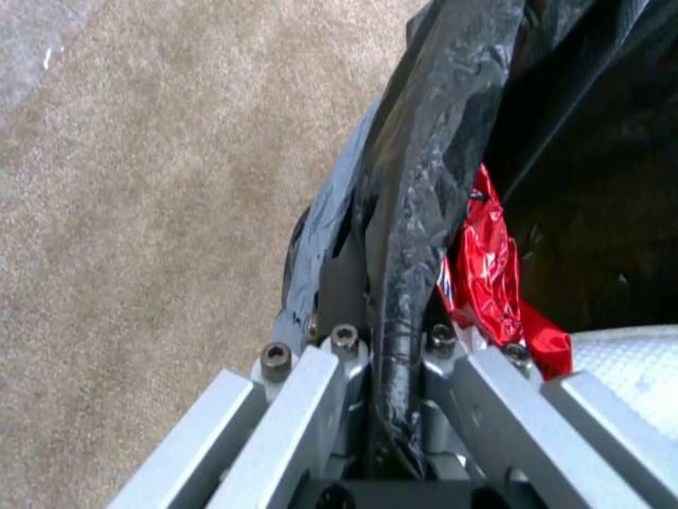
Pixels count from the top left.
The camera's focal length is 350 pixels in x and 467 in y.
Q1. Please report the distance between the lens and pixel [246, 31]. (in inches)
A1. 16.0

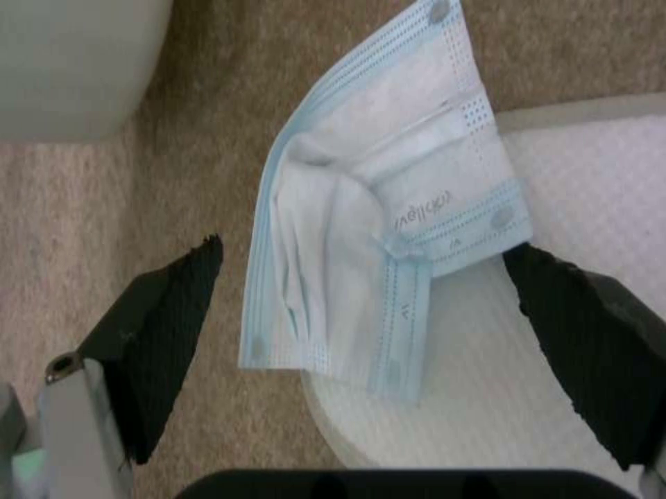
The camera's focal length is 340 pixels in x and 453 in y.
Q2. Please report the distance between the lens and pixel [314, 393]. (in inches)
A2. 6.6

